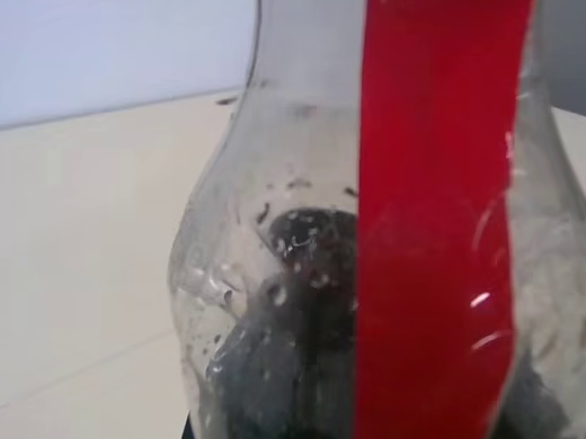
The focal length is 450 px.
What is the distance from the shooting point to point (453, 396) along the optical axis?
0.277ft

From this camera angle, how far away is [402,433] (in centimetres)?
6.6

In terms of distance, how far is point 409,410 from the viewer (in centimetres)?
8.1

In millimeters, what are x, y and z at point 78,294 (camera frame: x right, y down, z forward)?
(-143, 50, 301)

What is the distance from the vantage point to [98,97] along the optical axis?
598mm

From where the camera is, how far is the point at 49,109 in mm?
570

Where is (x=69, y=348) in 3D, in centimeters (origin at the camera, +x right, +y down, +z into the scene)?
(-13.1, 7.6, 26.2)

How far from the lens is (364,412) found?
0.259ft

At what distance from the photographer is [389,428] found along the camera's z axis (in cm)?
6.8

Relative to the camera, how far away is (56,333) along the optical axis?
0.890ft

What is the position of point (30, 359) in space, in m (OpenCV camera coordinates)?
(-0.149, 0.080, 0.254)

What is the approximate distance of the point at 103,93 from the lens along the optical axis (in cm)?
59.8
